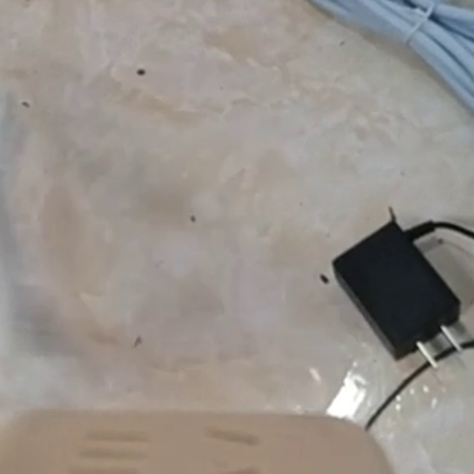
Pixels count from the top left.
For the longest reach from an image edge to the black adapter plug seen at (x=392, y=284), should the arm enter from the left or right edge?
Left

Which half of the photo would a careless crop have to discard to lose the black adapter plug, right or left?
Right

